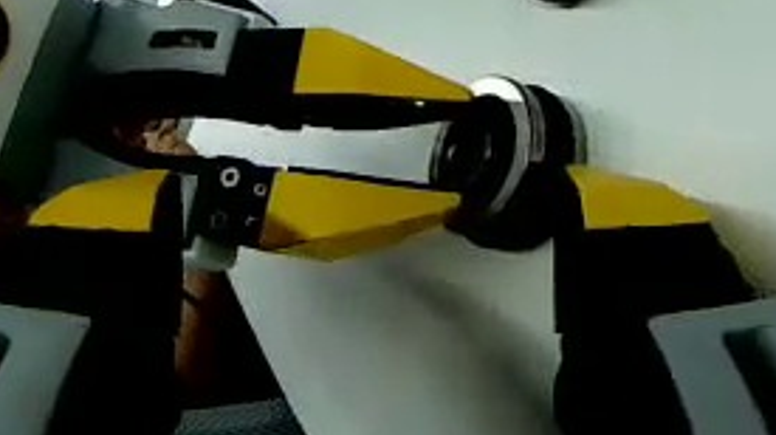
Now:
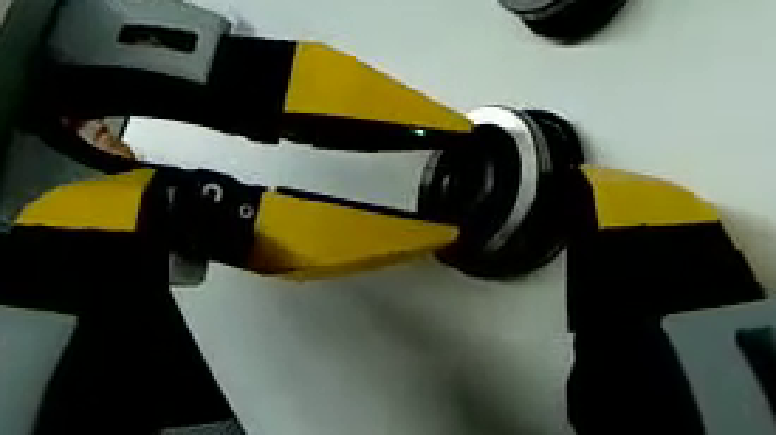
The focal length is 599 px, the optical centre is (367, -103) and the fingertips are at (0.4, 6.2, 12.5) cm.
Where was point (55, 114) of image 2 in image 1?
[103, 121]
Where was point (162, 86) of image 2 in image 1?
[189, 82]
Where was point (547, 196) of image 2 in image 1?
[536, 174]
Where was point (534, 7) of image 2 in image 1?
out of view
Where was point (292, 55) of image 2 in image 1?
[300, 41]
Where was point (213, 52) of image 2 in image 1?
[230, 46]
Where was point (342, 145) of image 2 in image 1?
[359, 125]
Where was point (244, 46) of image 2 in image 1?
[258, 38]
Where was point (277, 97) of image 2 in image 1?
[288, 82]
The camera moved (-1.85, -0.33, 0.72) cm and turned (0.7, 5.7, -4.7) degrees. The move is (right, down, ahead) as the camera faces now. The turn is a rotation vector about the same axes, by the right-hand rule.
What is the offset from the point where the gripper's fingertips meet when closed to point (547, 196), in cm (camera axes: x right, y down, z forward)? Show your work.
Match in image 1: (536, 174)
Lens distortion: too large to triangulate
Depth ≈ 11.7 cm
Right of the camera ≈ 4.0 cm
Down from the camera ≈ 6.6 cm
From the fingertips = (right, down, depth) - fingertips = (4.0, 6.6, 11.7) - (0.4, 6.2, 12.5) = (3.6, 0.4, -0.8) cm
If I closed now, would that point be between the fingertips? maybe
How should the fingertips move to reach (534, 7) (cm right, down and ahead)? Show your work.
Match in image 1: out of view, so can't triangulate
Depth ≈ 14.8 cm
Right of the camera ≈ 4.3 cm
Down from the camera ≈ 2.8 cm
From the fingertips = (right, down, depth) - fingertips = (4.3, 2.8, 14.8) - (0.4, 6.2, 12.5) = (3.9, -3.4, 2.3) cm
If I closed now, would that point be between the fingertips? no
